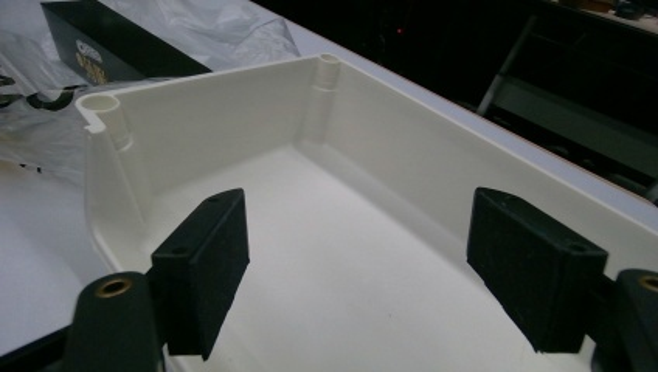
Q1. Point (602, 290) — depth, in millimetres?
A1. The depth is 67 mm.

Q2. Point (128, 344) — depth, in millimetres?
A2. The depth is 49 mm.

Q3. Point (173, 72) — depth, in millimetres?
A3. The depth is 259 mm.

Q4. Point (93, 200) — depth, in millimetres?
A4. The depth is 167 mm.

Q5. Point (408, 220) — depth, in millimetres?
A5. The depth is 269 mm.

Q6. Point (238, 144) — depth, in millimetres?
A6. The depth is 264 mm.

